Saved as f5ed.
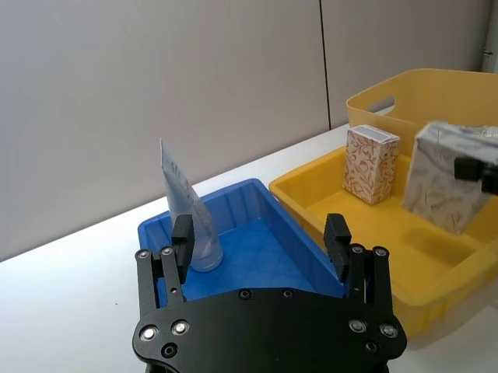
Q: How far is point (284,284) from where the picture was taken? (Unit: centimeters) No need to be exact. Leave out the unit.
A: 34
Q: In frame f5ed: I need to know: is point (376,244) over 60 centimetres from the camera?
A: No.
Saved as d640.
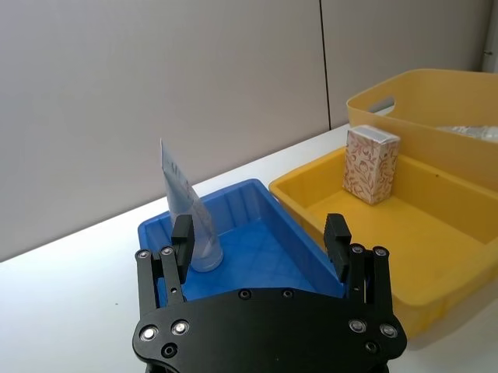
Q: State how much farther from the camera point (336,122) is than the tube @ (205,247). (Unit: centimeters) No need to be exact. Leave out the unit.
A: 34
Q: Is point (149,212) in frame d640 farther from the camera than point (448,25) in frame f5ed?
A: No.
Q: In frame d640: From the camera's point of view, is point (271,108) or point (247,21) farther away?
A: point (271,108)
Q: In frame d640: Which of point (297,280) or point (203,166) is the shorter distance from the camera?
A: point (297,280)
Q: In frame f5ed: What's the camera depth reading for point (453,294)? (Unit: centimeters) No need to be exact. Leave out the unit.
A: 24
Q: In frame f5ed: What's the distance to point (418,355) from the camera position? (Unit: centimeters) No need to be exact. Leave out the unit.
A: 27
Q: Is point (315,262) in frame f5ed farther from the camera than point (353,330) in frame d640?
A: Yes.
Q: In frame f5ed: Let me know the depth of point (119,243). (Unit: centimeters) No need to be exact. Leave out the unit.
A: 46
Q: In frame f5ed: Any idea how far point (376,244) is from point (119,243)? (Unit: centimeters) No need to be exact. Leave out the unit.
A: 36
